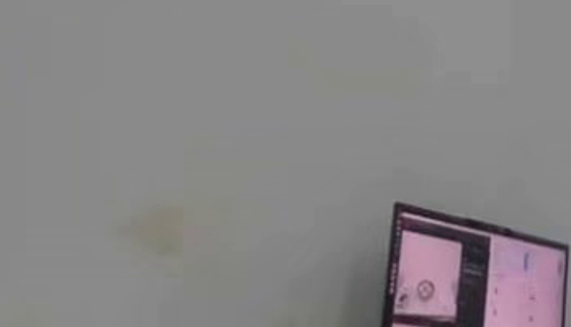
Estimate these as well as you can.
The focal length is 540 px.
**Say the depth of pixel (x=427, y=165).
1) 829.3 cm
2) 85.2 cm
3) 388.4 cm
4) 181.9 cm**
2

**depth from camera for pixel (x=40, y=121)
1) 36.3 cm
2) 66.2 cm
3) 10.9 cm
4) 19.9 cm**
2

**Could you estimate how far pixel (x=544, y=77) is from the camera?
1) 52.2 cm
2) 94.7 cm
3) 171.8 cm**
2

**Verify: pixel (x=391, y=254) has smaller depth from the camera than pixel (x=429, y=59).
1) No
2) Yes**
2

